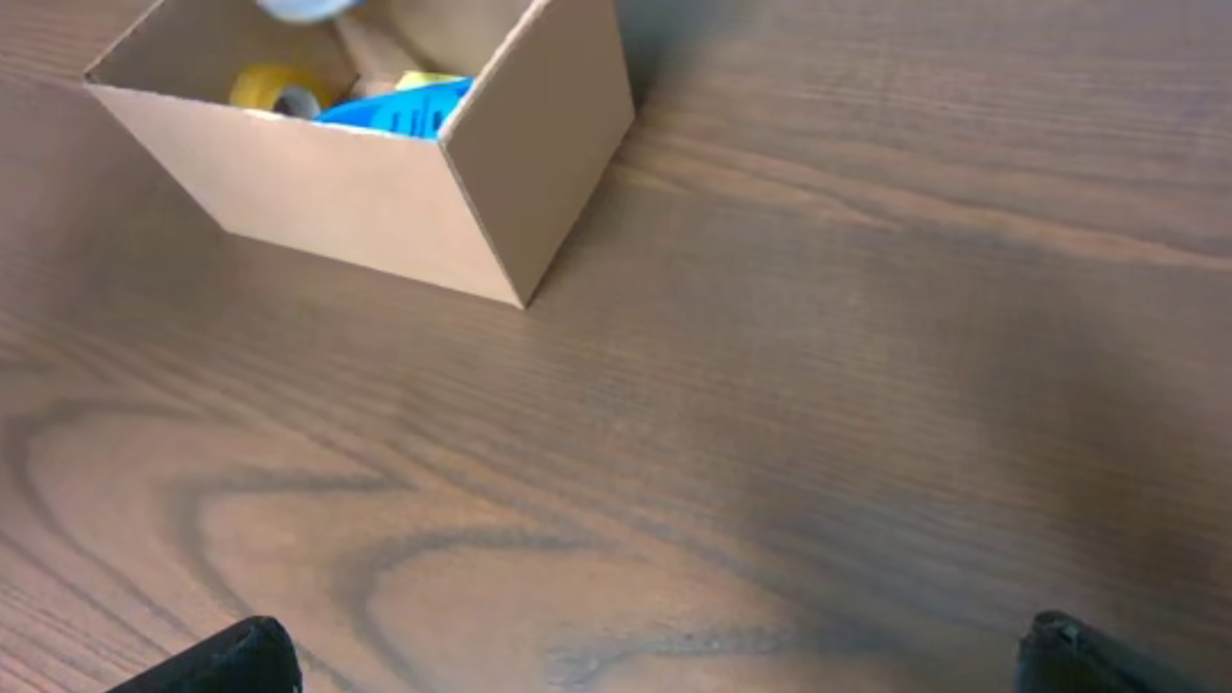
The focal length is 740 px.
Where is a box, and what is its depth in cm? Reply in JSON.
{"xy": [446, 212], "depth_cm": 29.3}
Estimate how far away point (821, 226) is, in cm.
33.9
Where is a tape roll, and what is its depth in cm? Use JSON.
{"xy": [280, 89], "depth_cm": 38.2}
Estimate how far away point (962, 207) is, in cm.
33.2
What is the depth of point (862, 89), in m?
0.379
